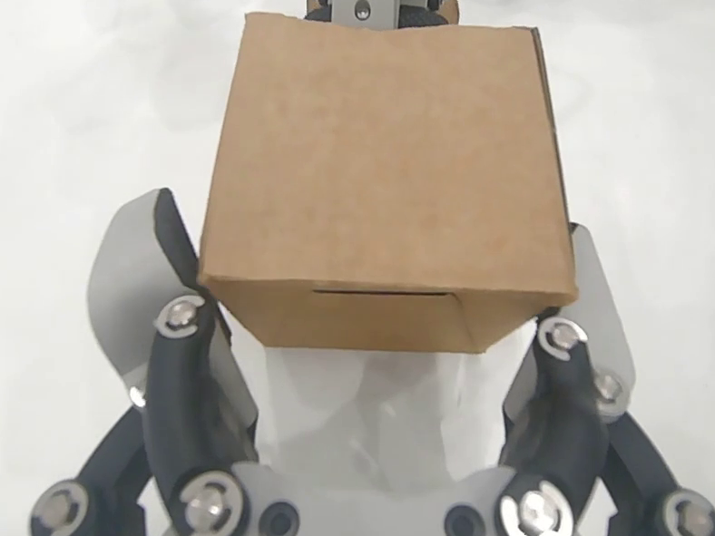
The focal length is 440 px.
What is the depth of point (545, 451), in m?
0.070
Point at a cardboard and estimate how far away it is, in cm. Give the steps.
Position in the image: (388, 187)
Edge pixels: (212, 178), (563, 191)
Span in the image = sqrt((563 - 212)^2 + (191 - 178)^2) = 351 px
True span ≈ 7.6 cm
Depth = focal length * true span / span in the image = 440 * 7.6 / 351 = 9.5 cm
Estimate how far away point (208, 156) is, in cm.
19.0
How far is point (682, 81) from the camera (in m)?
0.228
